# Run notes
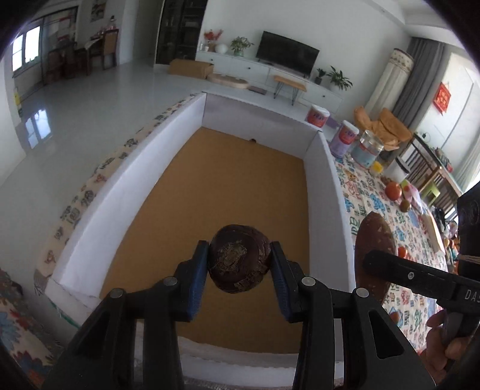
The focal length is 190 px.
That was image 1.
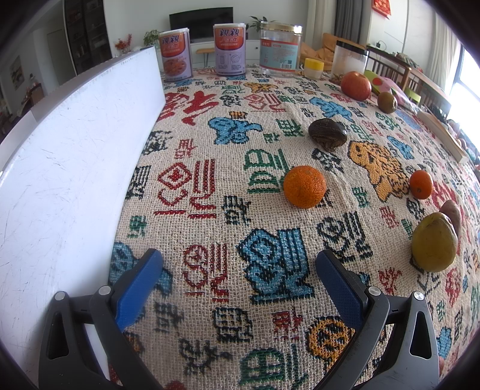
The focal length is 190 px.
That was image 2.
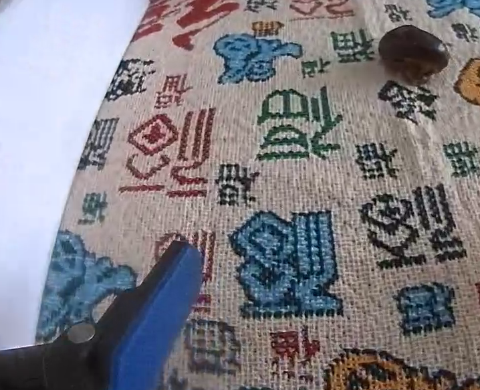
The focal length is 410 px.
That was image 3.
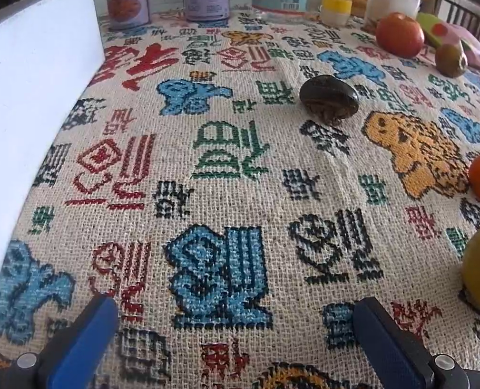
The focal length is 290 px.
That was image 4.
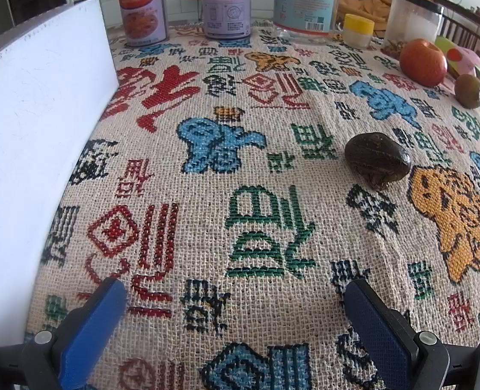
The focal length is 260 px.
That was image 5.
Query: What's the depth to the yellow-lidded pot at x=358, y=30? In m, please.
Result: Approx. 0.303 m.
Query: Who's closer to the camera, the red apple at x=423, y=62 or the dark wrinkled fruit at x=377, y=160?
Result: The dark wrinkled fruit.
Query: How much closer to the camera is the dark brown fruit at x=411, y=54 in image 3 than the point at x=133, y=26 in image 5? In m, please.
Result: 0.078 m.
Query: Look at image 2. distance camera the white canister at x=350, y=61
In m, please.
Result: Approx. 0.280 m.
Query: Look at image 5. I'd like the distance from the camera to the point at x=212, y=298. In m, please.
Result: Approx. 0.109 m.
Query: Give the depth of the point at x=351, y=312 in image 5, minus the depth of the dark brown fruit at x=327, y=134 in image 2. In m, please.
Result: -0.065 m.
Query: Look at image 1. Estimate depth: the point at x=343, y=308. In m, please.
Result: Approx. 0.063 m.
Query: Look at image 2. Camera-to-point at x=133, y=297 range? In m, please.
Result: Approx. 0.068 m.
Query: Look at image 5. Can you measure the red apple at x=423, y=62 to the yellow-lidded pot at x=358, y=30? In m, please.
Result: Approx. 0.111 m.
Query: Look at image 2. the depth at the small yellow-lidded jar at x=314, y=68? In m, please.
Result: Approx. 0.320 m.
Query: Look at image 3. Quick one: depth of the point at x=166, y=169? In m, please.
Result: Approx. 0.216 m.
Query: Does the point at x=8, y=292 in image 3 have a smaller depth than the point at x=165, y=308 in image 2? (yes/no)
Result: No.
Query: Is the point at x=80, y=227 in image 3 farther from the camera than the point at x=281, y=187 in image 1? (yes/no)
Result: No.
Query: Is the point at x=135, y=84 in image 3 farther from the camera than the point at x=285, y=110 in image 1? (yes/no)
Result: No.
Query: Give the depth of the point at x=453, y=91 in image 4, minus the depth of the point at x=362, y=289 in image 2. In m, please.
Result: 0.210 m.
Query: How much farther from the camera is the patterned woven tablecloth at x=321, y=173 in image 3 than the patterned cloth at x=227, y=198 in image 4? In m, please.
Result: 0.046 m.
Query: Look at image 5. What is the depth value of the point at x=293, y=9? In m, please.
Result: Approx. 0.277 m.
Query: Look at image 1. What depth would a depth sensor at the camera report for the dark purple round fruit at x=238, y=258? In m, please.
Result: Approx. 0.104 m.
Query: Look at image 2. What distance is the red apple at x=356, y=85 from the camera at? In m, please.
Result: Approx. 0.262 m.
